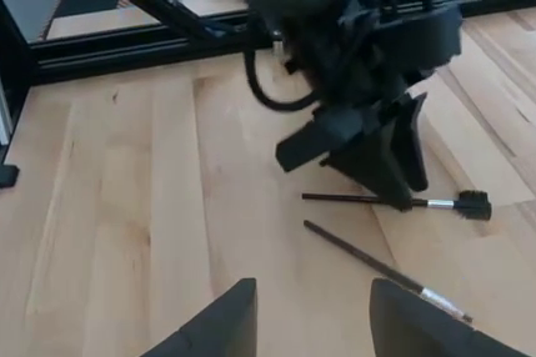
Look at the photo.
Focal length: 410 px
If I'm looking through this camera, how far away is the thin brush at column 350, row 249 (mm)? Digits only.
311
